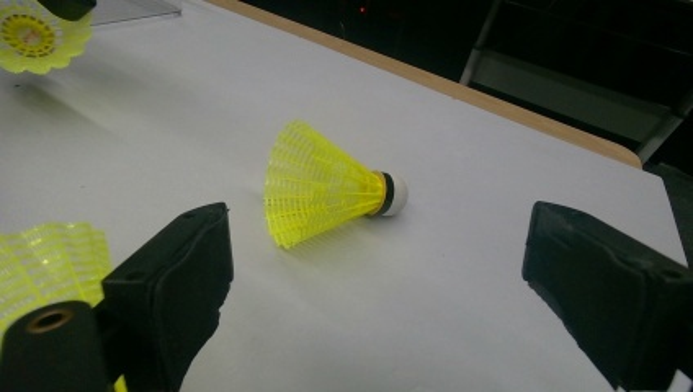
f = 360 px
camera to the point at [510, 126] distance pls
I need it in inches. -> 14 in
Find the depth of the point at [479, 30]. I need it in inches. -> 58 in
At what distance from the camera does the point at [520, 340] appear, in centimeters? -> 17 cm
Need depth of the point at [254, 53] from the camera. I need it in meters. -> 0.37 m
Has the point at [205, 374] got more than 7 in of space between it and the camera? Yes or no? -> no
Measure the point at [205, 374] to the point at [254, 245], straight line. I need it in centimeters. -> 7 cm
